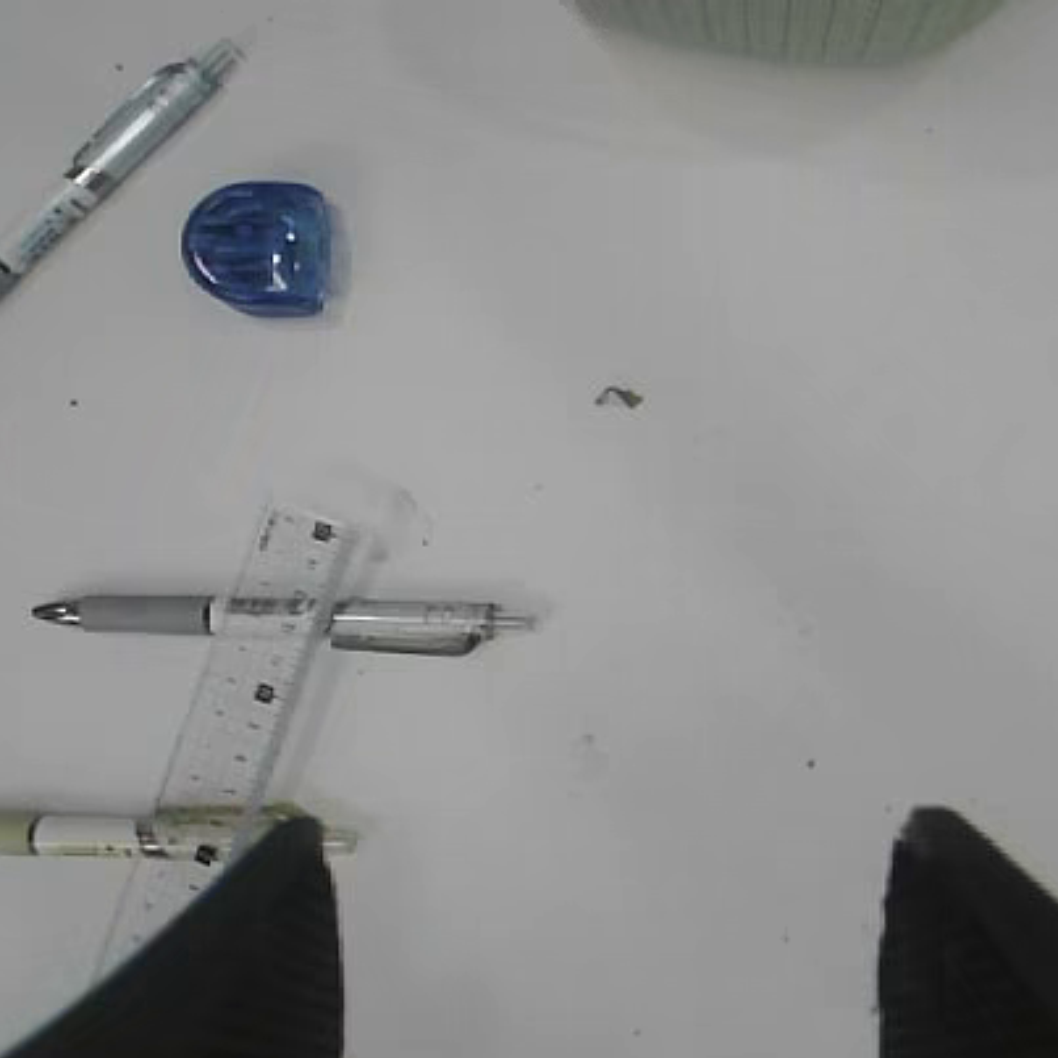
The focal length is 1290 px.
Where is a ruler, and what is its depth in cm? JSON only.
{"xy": [271, 683], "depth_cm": 37.7}
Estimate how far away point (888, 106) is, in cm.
37.4
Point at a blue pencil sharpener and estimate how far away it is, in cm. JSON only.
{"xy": [258, 250], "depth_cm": 37.5}
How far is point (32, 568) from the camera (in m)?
0.40
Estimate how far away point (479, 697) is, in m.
0.38
